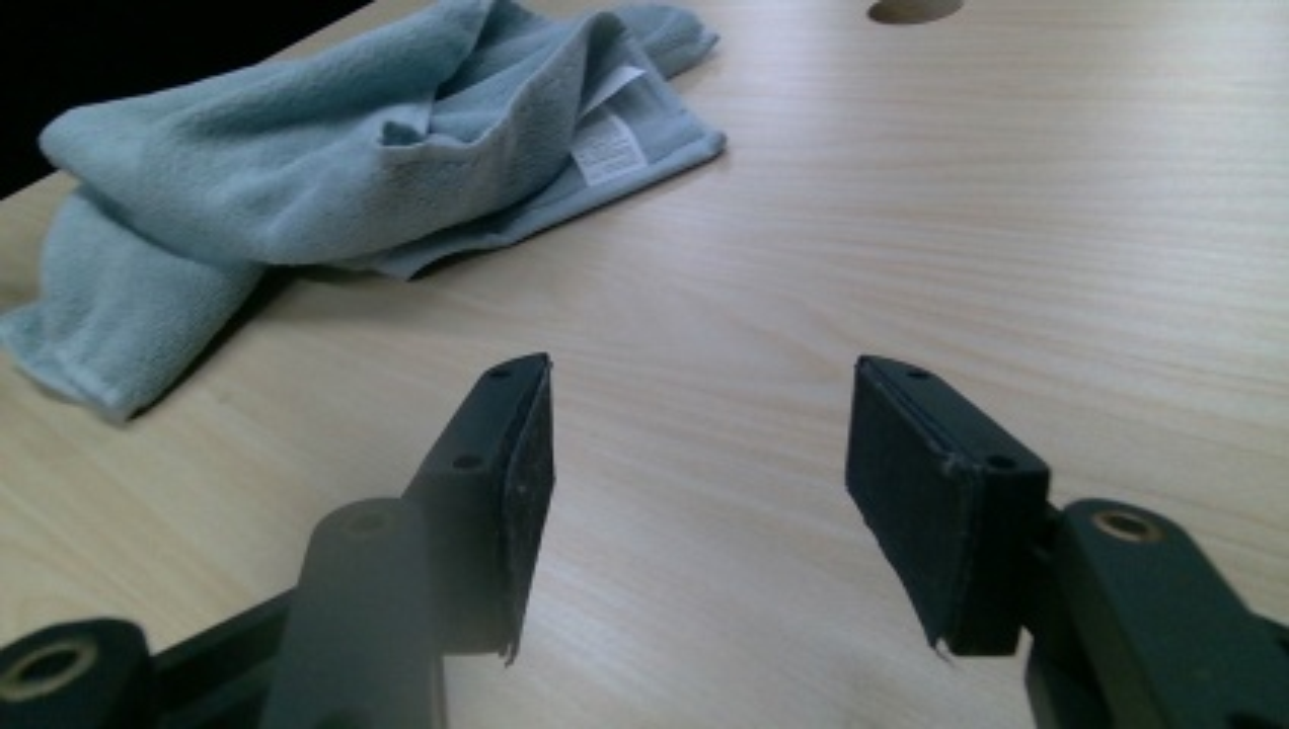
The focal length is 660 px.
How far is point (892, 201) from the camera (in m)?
0.245
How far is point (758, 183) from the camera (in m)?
0.273
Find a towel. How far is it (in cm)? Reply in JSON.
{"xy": [390, 153], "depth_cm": 24.1}
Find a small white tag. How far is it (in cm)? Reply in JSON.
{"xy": [606, 147], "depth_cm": 30.4}
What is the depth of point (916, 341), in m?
0.195
